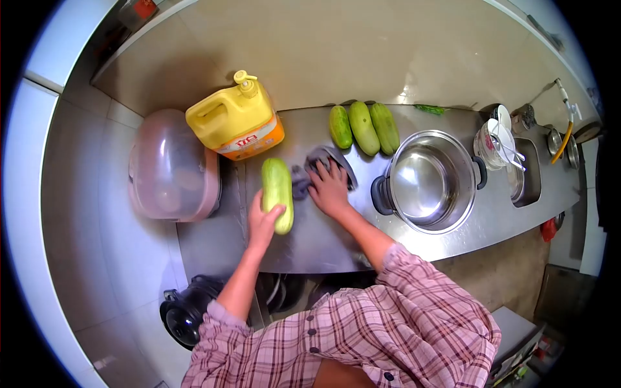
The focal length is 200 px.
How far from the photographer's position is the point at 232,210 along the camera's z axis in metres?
0.629

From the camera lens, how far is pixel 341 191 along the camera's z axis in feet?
1.747

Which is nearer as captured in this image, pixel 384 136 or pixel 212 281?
pixel 384 136

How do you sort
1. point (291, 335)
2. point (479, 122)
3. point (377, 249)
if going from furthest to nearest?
1. point (479, 122)
2. point (377, 249)
3. point (291, 335)

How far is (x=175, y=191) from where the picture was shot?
0.524 m

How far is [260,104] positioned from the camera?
42.0cm

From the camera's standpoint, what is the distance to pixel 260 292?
24.95 inches

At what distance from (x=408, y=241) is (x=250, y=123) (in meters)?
0.566

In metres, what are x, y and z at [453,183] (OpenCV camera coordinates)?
(0.446, 0.002, 0.496)

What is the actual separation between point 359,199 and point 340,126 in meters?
0.223

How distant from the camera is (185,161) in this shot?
0.518 metres

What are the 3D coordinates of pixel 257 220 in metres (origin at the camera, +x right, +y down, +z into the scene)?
(-0.111, 0.082, 0.417)

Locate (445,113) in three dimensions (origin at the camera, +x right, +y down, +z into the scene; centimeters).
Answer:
(49.5, -25.1, 56.7)

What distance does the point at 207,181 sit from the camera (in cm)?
53.5

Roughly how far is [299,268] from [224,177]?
40.3 cm

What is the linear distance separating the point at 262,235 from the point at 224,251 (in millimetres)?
328

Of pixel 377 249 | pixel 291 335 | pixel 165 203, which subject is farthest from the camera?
pixel 165 203

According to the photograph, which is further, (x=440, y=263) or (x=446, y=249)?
(x=440, y=263)

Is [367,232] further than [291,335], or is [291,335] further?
[367,232]

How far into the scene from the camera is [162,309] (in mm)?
425

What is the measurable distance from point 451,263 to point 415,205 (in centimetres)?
126.8

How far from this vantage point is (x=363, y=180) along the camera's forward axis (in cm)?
58.0

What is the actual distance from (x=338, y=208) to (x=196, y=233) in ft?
1.772
